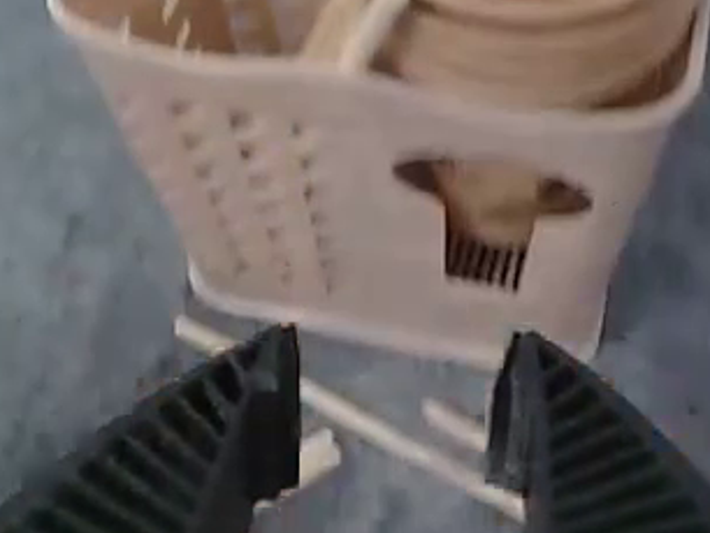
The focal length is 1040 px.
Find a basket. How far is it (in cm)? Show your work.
Pixel: (291, 168)
Edges: (51, 11), (637, 203)
Size in pixels = √((637 - 51)² + (203 - 11)²) = 617 px
True size ≈ 15.1 cm
Distance from the camera = focal length · true size / size in pixels = 1040 · 15.1 / 617 = 25.5 cm
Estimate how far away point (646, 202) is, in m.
0.379
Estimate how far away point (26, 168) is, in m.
0.426
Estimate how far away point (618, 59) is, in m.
0.217
